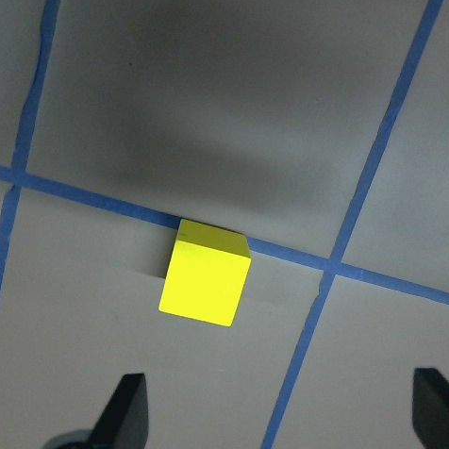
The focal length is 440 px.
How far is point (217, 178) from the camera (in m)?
0.311
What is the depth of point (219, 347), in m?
0.347
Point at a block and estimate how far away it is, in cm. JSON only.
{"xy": [205, 272], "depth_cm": 27.5}
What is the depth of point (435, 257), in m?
0.341
